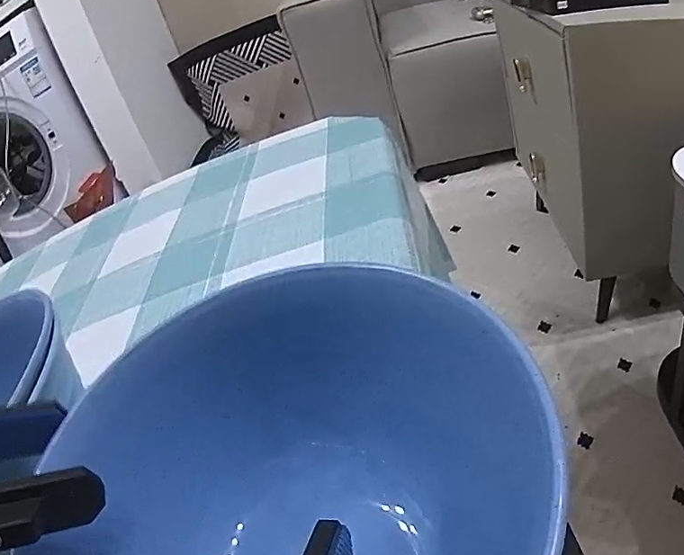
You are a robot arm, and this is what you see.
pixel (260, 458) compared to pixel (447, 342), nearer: Pixel (447, 342)
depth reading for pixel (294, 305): 0.193 metres
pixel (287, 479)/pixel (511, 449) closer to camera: Pixel (511, 449)
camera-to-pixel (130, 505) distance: 0.177 metres
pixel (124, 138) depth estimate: 1.503 metres
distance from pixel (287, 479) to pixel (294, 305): 0.064 metres
